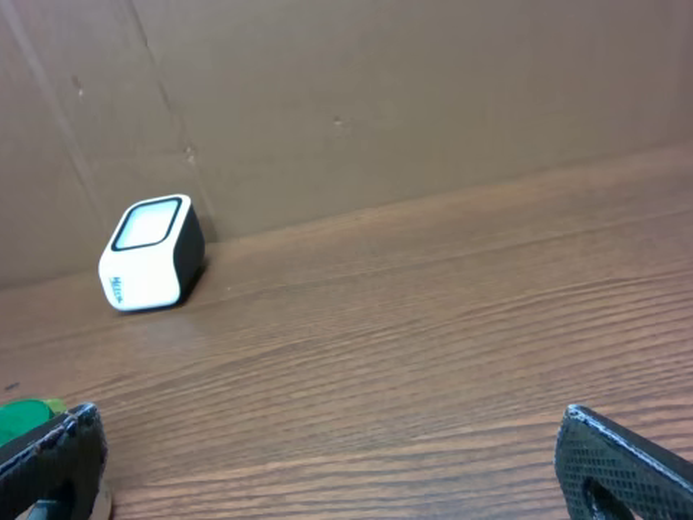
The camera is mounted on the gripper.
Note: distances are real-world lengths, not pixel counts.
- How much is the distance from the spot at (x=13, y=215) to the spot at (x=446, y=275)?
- 22.9 inches
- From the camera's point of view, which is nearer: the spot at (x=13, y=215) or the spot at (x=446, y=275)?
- the spot at (x=446, y=275)
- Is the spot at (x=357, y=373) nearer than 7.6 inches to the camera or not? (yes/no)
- no
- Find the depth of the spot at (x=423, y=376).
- 13.4 inches
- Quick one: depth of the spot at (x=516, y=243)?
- 18.5 inches
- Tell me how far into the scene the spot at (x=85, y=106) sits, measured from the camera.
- 21.9 inches
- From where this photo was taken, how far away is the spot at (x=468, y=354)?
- 13.8 inches
